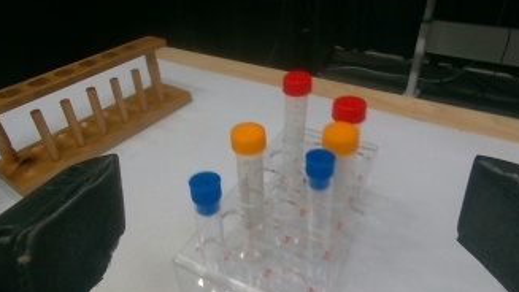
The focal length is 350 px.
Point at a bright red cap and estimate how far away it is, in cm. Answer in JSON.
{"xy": [349, 105], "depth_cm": 21.0}
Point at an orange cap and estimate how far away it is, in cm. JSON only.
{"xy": [246, 135], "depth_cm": 19.7}
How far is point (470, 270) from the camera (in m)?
0.255
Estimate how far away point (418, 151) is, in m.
0.376
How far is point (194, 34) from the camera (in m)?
1.485
